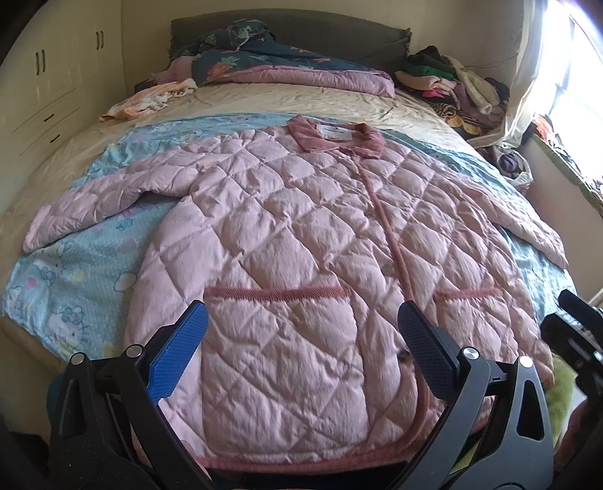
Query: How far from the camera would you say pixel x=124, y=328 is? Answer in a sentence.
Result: The distance from the camera to pixel x=124, y=328 is 19.0 cm.
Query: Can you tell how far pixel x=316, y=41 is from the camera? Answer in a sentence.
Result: From the viewpoint of this photo, pixel x=316, y=41 is 141.4 cm away.
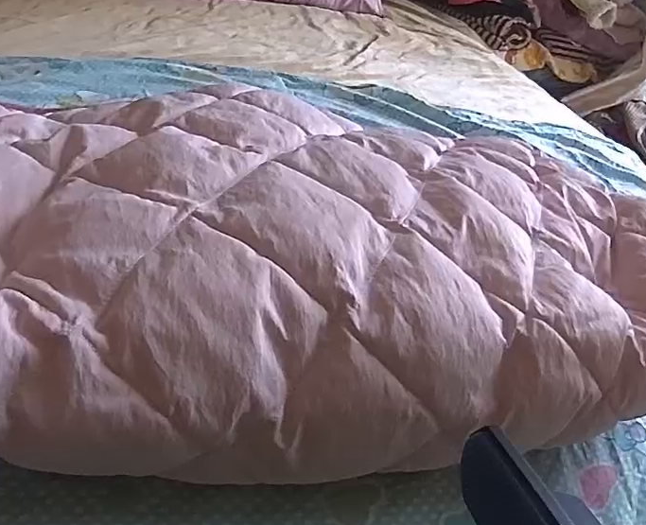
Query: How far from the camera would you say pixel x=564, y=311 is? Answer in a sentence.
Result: The distance from the camera to pixel x=564, y=311 is 26.3 cm.
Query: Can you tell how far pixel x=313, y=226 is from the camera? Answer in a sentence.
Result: From the viewpoint of this photo, pixel x=313, y=226 is 24.0 cm away.
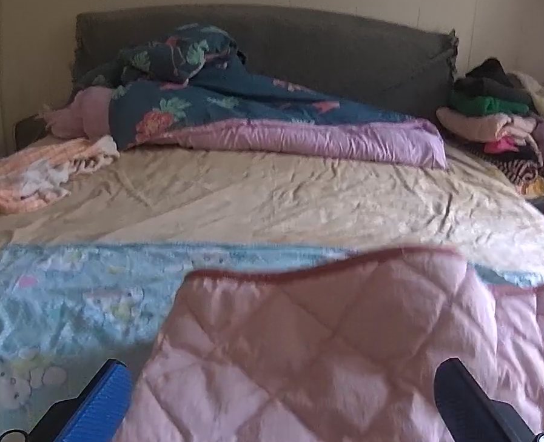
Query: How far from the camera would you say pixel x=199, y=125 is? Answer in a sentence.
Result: The distance from the camera to pixel x=199, y=125 is 120.4 cm.
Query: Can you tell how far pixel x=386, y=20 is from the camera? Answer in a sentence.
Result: From the viewpoint of this photo, pixel x=386, y=20 is 194.5 cm away.
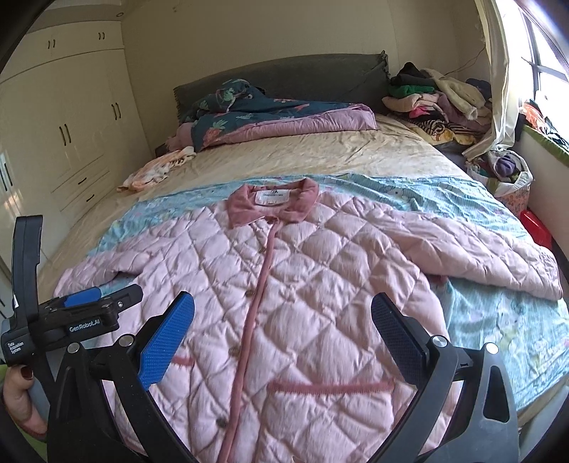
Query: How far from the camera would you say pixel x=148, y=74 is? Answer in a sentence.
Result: The distance from the camera to pixel x=148, y=74 is 174.8 cm.
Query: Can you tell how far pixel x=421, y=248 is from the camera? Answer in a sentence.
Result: From the viewpoint of this photo, pixel x=421, y=248 is 30.6 cm away.
